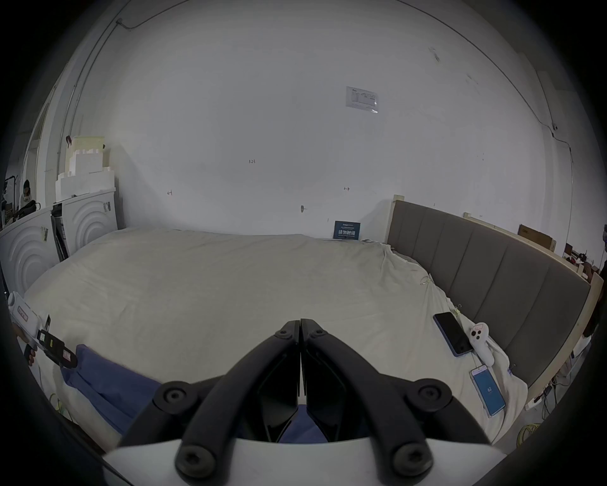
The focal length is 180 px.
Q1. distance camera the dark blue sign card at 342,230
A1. Somewhere near 1.187 m.

